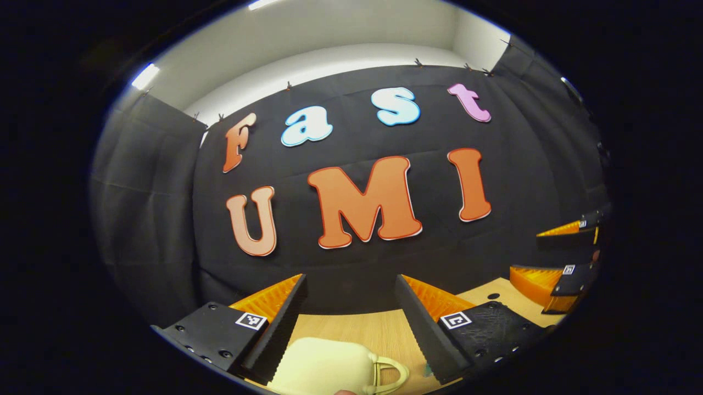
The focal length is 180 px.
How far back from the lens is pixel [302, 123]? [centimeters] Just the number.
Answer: 71.7
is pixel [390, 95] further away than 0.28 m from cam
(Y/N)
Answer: Y
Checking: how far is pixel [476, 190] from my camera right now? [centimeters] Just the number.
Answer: 56.1
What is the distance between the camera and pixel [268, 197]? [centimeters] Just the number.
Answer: 66.4
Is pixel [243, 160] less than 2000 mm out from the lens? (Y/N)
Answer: Y
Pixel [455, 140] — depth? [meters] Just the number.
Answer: 0.595
